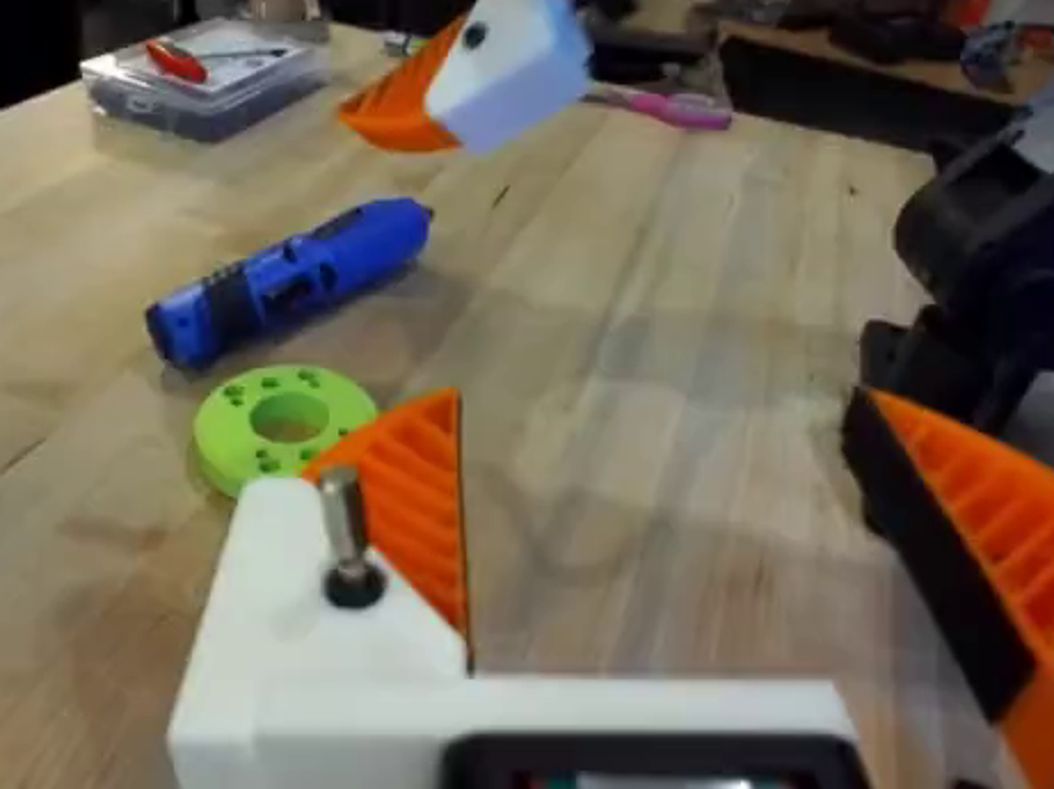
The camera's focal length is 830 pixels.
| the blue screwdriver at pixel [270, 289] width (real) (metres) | 0.045 |
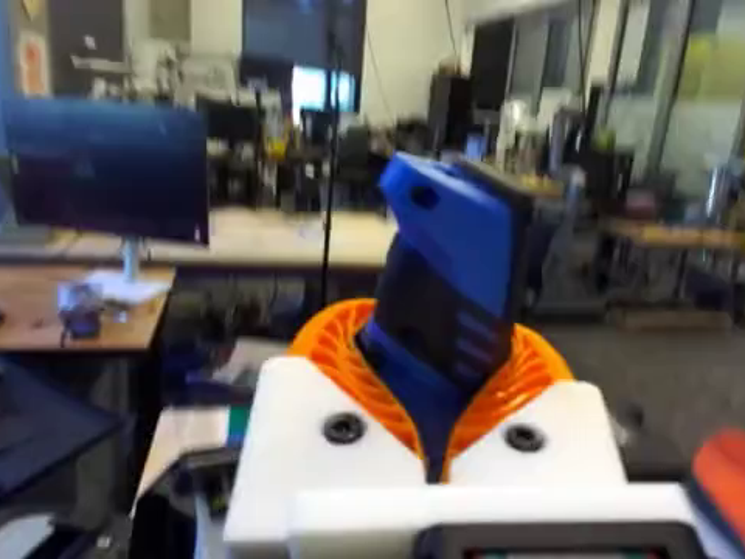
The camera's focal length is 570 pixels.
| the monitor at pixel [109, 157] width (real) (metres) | 0.391 |
